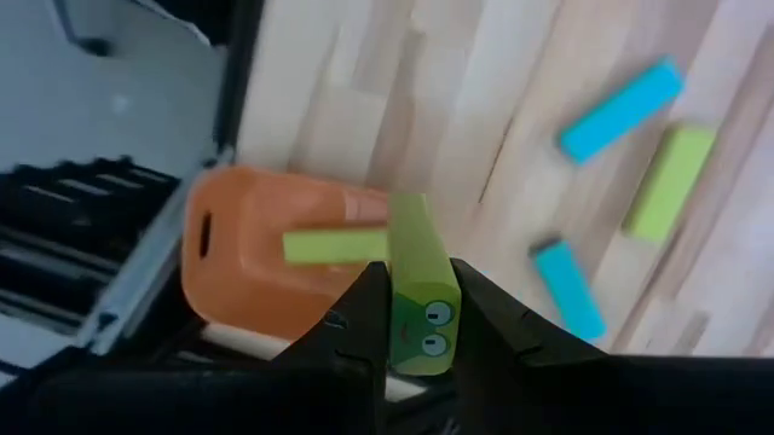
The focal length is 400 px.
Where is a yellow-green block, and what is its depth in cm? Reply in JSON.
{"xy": [681, 157], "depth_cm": 24.2}
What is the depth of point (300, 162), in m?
0.286
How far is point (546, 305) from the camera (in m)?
0.289
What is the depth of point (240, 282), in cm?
28.7
